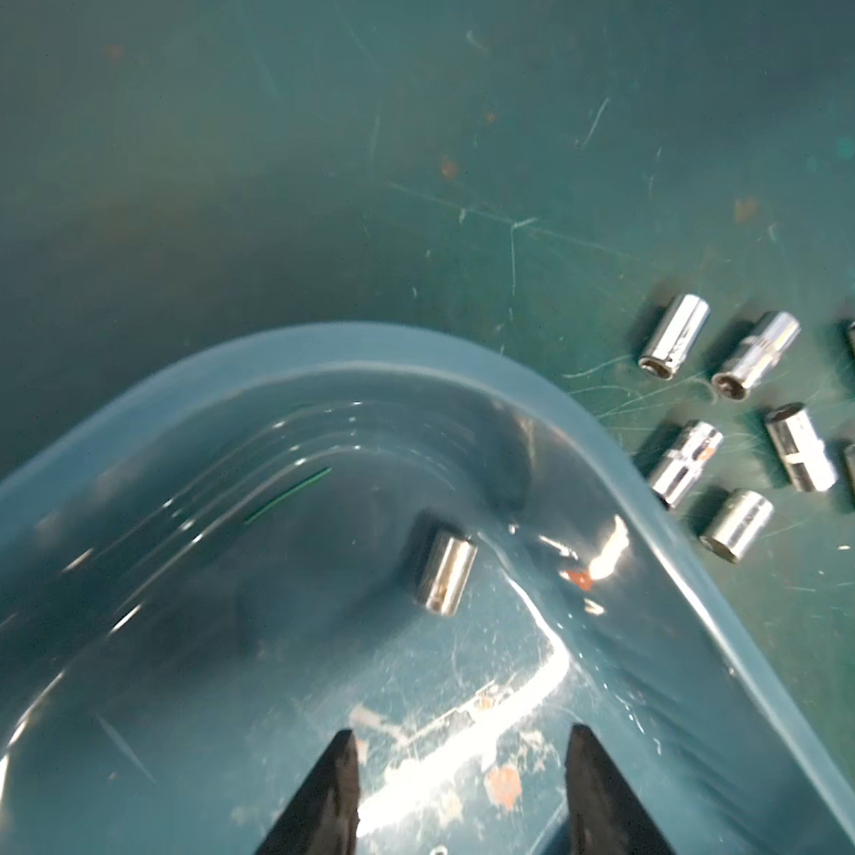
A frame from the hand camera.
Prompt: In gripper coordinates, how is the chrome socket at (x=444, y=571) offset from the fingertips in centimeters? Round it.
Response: left by 1cm, up by 0cm, forward by 4cm

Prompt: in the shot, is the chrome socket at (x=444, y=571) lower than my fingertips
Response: no

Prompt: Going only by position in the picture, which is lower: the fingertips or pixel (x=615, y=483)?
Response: the fingertips

